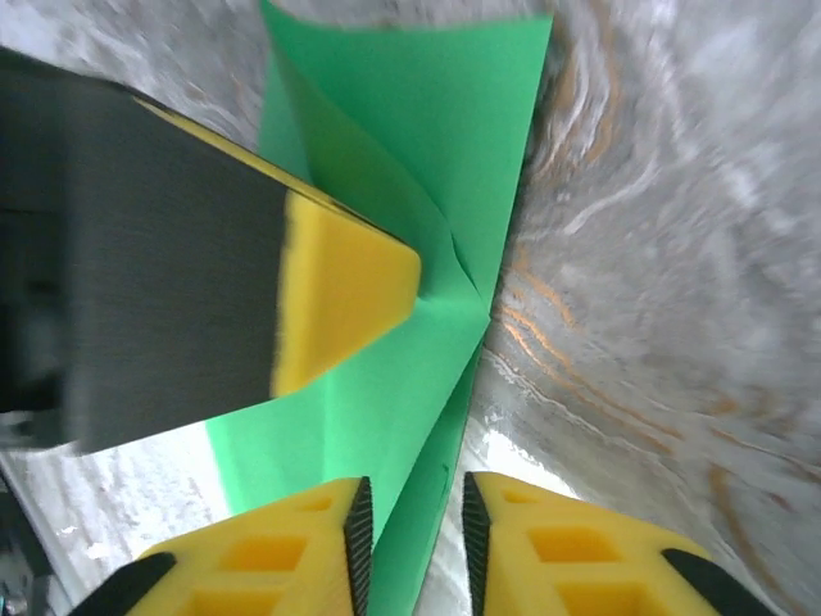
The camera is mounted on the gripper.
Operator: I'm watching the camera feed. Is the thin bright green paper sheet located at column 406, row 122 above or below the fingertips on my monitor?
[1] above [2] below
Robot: 1
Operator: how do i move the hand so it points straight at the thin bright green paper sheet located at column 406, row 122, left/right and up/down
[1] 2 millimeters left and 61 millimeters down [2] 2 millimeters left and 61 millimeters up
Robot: 2
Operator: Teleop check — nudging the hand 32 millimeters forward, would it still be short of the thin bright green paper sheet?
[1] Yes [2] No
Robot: 1
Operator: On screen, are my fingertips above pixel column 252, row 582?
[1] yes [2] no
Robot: 1
